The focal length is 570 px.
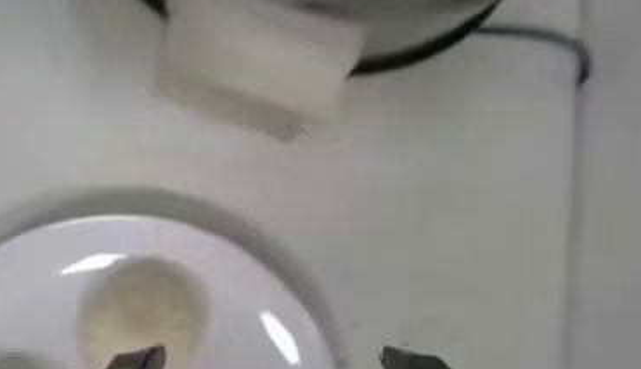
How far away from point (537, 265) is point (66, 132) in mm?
399

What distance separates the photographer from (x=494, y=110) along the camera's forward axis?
0.520 meters

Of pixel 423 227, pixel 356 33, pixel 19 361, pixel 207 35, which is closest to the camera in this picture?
pixel 207 35

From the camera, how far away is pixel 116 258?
37.4 cm

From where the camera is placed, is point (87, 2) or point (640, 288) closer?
point (87, 2)

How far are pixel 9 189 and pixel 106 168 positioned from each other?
0.068m

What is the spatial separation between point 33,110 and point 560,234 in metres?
0.444

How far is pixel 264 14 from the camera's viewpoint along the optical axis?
23.8cm

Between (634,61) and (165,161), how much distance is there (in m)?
0.456

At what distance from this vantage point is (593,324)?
1.676ft

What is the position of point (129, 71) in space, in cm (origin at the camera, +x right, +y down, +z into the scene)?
(-14.4, -8.4, 41.7)

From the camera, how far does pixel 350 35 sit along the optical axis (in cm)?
25.1

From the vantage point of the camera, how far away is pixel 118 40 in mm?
419

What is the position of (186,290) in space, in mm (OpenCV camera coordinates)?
(-96, 75, 391)

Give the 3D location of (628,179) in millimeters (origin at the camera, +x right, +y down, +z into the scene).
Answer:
(276, -3, 553)

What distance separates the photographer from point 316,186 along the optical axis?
0.451m

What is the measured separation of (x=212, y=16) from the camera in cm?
23.1

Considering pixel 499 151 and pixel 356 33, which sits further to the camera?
pixel 499 151

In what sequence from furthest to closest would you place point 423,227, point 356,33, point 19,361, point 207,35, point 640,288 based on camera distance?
point 640,288, point 423,227, point 19,361, point 356,33, point 207,35

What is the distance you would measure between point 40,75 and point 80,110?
38 mm

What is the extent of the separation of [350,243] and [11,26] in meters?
0.301

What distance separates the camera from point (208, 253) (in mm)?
392

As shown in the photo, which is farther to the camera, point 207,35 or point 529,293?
point 529,293
